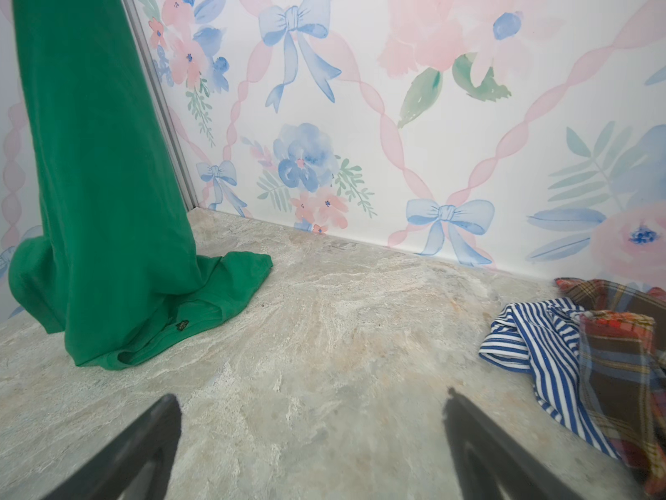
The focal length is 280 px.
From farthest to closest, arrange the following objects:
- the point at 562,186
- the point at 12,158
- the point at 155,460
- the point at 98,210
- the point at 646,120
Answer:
the point at 12,158 → the point at 562,186 → the point at 646,120 → the point at 98,210 → the point at 155,460

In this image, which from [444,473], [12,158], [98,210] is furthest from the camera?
[12,158]

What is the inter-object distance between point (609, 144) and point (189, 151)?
0.82 meters

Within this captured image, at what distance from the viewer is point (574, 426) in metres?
0.30

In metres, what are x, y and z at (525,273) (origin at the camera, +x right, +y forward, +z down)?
(0.334, 0.511, 0.039)

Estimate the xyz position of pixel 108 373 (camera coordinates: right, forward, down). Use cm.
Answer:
(-31.3, 36.9, 16.1)

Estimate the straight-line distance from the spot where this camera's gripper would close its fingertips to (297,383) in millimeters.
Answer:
281

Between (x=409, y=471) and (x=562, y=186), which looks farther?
(x=562, y=186)

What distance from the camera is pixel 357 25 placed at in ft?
1.44

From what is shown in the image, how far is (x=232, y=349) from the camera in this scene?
0.39m

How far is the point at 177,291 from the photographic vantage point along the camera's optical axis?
1.422 ft

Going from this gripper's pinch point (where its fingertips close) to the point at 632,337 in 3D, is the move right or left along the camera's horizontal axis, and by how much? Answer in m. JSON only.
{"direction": "right", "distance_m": 0.257}

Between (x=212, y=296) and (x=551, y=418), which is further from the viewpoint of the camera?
(x=212, y=296)

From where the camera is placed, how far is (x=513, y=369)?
13.91 inches

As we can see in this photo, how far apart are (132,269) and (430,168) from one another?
48.1cm

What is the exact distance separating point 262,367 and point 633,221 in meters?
0.55

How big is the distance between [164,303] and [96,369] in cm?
11.7

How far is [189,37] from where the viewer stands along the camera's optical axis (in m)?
0.56

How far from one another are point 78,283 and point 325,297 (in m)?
0.33

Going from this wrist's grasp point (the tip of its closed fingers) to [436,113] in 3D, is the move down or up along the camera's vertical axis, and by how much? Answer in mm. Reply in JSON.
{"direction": "up", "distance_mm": 251}

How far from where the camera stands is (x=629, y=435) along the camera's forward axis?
25.8cm

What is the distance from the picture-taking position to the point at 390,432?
304mm

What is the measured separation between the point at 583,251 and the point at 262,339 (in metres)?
0.51

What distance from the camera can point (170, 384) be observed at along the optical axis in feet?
1.16

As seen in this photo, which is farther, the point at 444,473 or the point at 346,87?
the point at 346,87

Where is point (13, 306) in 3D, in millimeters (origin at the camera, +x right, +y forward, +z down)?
(-623, 504, 103)

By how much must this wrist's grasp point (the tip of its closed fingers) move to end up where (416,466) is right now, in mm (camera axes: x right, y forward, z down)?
(88, 187, 148)
